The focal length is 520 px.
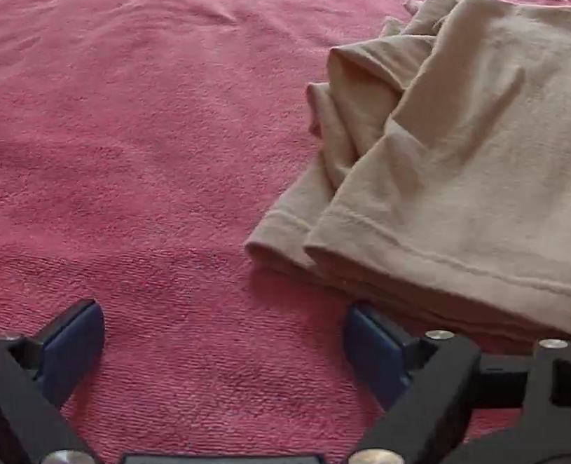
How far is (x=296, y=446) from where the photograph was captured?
5.28 inches

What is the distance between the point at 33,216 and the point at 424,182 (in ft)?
0.507

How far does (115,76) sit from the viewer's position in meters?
0.281

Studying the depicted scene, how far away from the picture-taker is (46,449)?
6.2 centimetres

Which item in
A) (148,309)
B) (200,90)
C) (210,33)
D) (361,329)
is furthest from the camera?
(210,33)

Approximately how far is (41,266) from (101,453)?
7.8 cm

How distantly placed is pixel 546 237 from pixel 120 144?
0.187 meters

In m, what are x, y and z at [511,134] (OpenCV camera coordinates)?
(0.104, -0.042, 0.220)

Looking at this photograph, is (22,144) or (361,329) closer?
(361,329)

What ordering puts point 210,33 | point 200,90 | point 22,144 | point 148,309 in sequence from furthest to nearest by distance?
point 210,33, point 200,90, point 22,144, point 148,309

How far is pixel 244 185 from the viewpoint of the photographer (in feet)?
0.704

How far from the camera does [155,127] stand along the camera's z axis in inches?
9.56

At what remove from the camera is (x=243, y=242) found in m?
0.190

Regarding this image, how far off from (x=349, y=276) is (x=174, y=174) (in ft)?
0.307

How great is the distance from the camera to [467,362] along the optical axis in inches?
3.58

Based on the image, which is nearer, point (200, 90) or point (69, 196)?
point (69, 196)

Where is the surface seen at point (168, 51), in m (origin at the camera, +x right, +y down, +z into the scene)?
(-0.071, -0.112, 0.306)

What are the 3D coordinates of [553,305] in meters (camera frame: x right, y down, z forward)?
(0.084, 0.024, 0.147)

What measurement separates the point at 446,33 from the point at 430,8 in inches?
2.16

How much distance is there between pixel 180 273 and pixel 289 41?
199 millimetres

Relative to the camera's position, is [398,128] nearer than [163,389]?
No

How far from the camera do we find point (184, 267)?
17.9cm

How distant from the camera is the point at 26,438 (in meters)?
0.064
